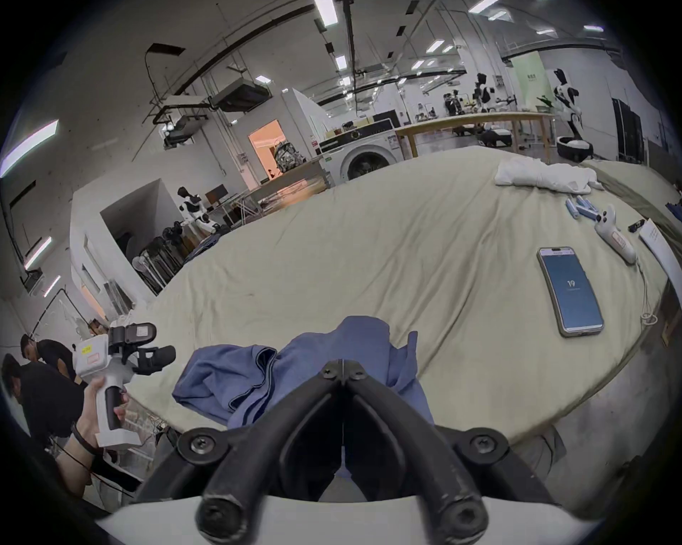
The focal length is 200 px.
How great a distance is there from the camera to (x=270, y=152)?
18.764 feet

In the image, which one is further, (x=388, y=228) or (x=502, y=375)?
(x=388, y=228)

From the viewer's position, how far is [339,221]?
60.1 cm

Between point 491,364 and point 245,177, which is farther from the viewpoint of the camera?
point 245,177

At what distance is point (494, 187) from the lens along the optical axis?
410mm

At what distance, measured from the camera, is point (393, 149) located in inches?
53.32

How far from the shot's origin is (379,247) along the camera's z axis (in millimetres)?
410

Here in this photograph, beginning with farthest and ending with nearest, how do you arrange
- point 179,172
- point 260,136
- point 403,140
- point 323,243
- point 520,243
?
point 260,136, point 179,172, point 403,140, point 323,243, point 520,243

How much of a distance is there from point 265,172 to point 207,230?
3.473 metres

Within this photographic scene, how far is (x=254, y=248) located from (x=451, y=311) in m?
0.704

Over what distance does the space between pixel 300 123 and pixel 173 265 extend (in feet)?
17.854

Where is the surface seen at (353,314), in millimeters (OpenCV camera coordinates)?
(18, 63, 303)

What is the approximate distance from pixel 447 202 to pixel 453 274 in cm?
25.9

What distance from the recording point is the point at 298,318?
344mm

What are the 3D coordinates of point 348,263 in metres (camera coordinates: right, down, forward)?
(0.014, -0.017, 0.409)

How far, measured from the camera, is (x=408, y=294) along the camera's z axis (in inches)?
11.28

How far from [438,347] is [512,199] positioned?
407mm

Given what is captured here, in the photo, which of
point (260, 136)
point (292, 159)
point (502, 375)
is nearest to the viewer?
point (502, 375)

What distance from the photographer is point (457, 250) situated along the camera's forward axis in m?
0.308

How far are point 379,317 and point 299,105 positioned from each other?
6879 millimetres

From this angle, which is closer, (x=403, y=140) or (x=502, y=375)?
(x=502, y=375)

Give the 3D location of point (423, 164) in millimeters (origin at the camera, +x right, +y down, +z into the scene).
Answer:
(378, -494, 794)

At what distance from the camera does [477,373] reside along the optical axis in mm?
165
